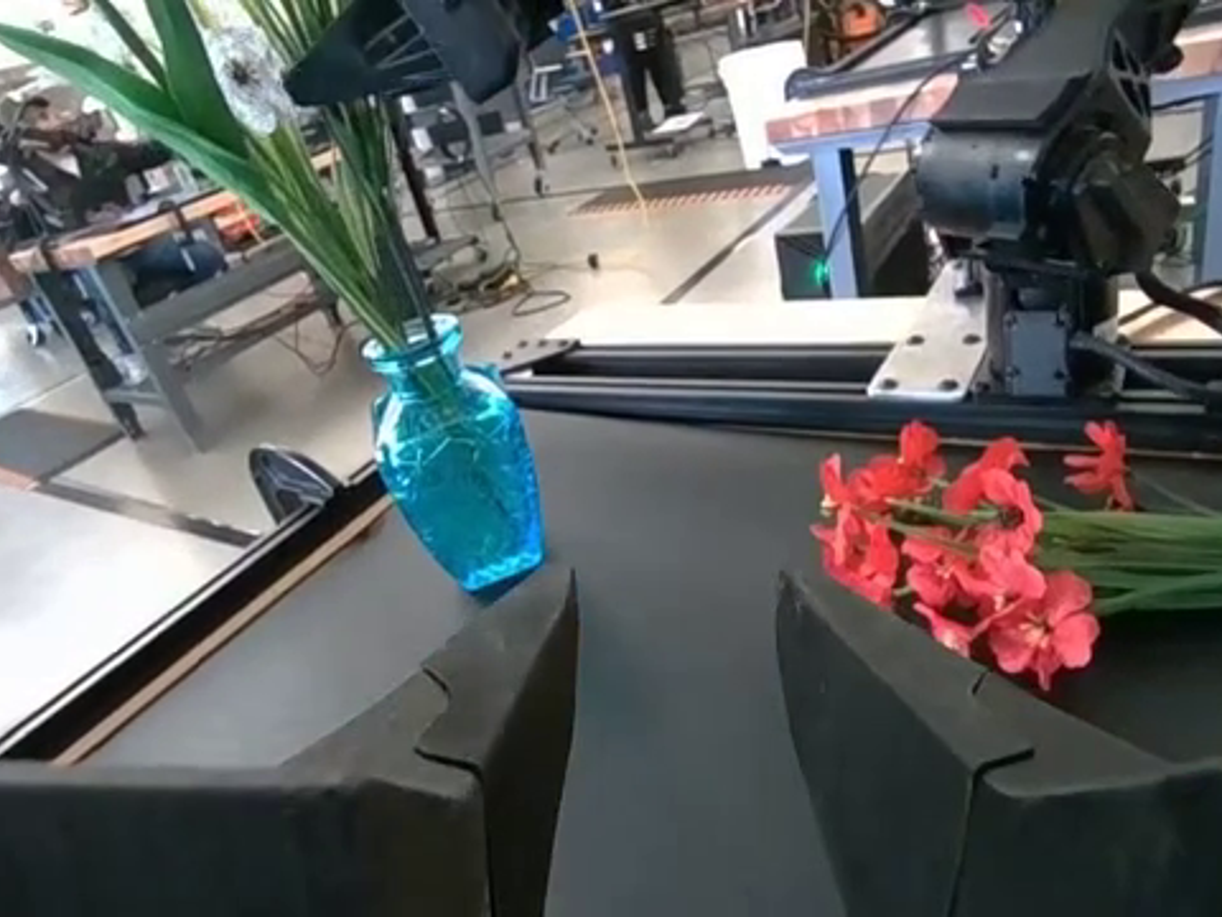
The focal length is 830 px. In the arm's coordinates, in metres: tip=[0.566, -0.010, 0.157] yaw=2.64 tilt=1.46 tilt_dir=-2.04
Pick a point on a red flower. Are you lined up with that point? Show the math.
Red flower: at (1045, 632)
Spot straight below the gripper: below the image
Offset right in the image ≈ 0.096 m
Offset up in the image ≈ 0.116 m
Image right, in the arm's axes = (cos(yaw), sin(yaw)) = (cos(2.64), sin(2.64)) = (-0.877, 0.481)
Image up, in the arm's axes = (-sin(yaw), cos(yaw)) = (-0.481, -0.877)
Move = offset right × image right + offset up × image up = 0.096 × (-0.877, 0.481) + 0.116 × (-0.481, -0.877) = (-0.140, -0.056) m
Target = tip + move = (0.566, -0.010) + (-0.140, -0.056) = (0.426, -0.066) m
Length of the move = √((-0.140)² + (-0.056)²) = 0.151 m
Lined up (within 0.02 m)? 0.151 ≥ 0.02, so no
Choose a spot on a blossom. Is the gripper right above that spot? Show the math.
Blossom: at (245, 62)
Spot straight below the gripper: below the image
Offset right in the image ≈ -0.120 m
Offset up in the image ≈ 0.232 m
Image right, in the arm's axes = (cos(yaw), sin(yaw)) = (cos(2.64), sin(2.64)) = (-0.877, 0.481)
Image up, in the arm's axes = (-sin(yaw), cos(yaw)) = (-0.481, -0.877)
Move = offset right × image right + offset up × image up = -0.120 × (-0.877, 0.481) + 0.232 × (-0.481, -0.877) = (-0.006, -0.261) m
Target = tip + move = (0.566, -0.010) + (-0.006, -0.261) = (0.560, -0.271) m
Length of the move = √((-0.006)² + (-0.261)²) = 0.261 m
Lined up (within 0.02 m)? 0.261 ≥ 0.02, so no
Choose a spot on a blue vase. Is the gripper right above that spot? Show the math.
Blue vase: at (449, 436)
Spot straight below the gripper: below the image
Offset right in the image ≈ -0.102 m
Offset up in the image ≈ 0.246 m
Image right, in the arm's axes = (cos(yaw), sin(yaw)) = (cos(2.64), sin(2.64)) = (-0.877, 0.481)
Image up, in the arm's axes = (-sin(yaw), cos(yaw)) = (-0.481, -0.877)
Move = offset right × image right + offset up × image up = -0.102 × (-0.877, 0.481) + 0.246 × (-0.481, -0.877) = (-0.029, -0.265) m
Target = tip + move = (0.566, -0.010) + (-0.029, -0.265) = (0.537, -0.275) m
Length of the move = √((-0.029)² + (-0.265)²) = 0.267 m
Lined up (within 0.02 m)? 0.267 ≥ 0.02, so no
